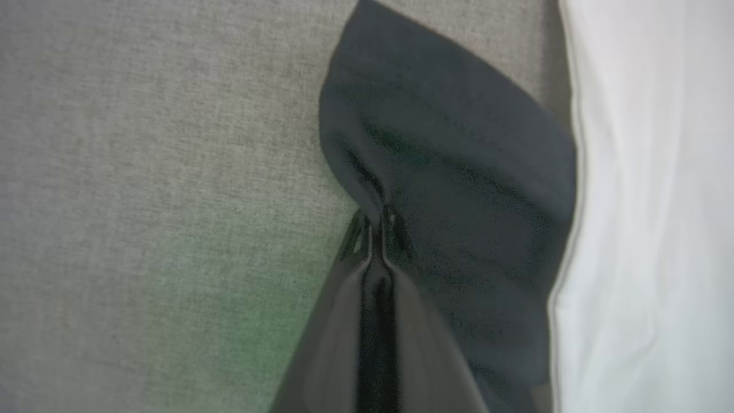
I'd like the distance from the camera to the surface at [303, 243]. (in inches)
Maybe 4.4in.
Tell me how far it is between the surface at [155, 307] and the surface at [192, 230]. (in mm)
My estimate is 38mm.
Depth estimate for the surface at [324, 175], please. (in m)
Close to 0.112m.
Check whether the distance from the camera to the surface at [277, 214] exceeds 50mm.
yes
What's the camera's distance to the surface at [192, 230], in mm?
It's about 113mm away.
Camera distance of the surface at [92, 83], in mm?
Looks like 112mm.
